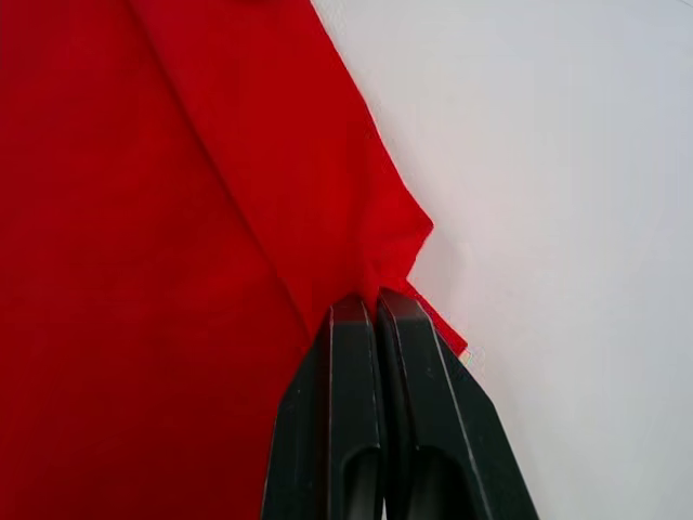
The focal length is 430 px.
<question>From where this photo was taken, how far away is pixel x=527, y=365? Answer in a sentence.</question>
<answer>I'd estimate 110 mm.</answer>
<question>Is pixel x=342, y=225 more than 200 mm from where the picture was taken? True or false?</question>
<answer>false</answer>
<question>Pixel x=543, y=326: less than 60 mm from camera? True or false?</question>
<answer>false</answer>
